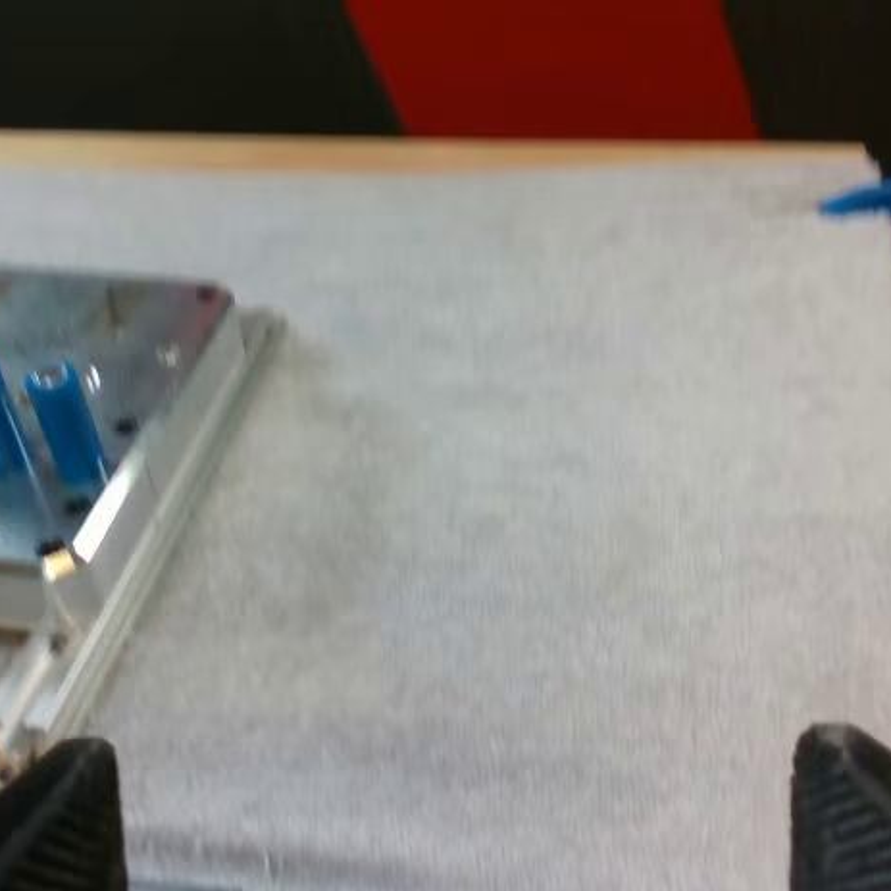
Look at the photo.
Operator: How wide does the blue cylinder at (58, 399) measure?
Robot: approximately 0.017 m
